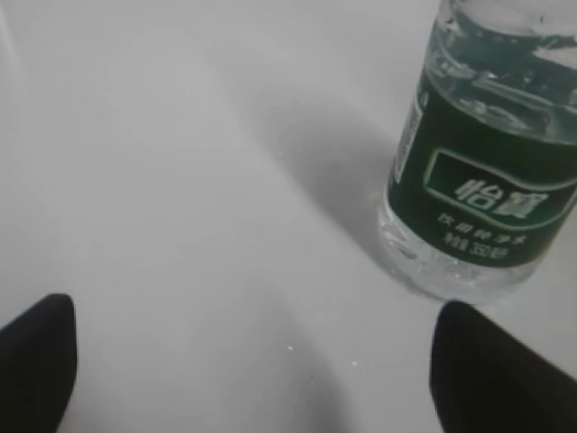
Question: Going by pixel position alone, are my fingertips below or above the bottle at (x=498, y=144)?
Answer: below

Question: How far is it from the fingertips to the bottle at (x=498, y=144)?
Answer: 74 mm

